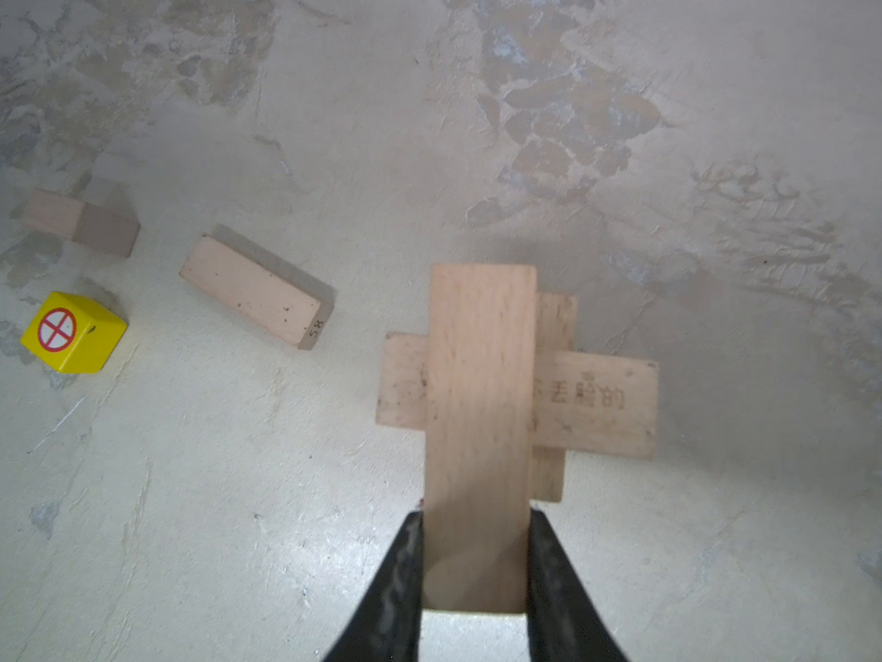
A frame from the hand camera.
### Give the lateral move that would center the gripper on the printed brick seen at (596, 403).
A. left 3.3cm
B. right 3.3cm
B. right 3.3cm

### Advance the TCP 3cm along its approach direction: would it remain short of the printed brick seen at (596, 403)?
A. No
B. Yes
A. No

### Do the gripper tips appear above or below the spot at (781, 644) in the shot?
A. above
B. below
A. above

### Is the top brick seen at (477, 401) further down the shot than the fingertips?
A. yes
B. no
B. no

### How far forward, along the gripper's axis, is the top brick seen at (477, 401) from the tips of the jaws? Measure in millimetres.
7mm

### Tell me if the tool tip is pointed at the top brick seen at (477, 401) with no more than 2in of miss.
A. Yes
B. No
A. Yes

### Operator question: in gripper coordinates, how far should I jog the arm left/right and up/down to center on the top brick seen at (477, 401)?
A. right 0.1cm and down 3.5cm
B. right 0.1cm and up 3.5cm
B. right 0.1cm and up 3.5cm

